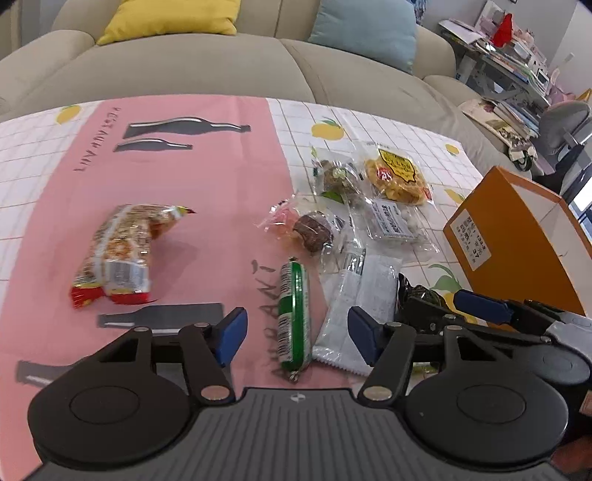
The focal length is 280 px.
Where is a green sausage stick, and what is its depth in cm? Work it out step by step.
Location: (295, 313)
Opposite edges: (278, 319), (309, 319)
Span in the image = 309 − 278 = 31 px
True span ≈ 2.2 cm
Depth = focal length × true span / span in the image = 280 × 2.2 / 31 = 19.9 cm
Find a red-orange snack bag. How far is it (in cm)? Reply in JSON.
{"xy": [118, 252], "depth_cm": 15.2}
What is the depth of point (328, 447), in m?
0.04
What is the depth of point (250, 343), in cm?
18.8
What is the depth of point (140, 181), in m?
0.25
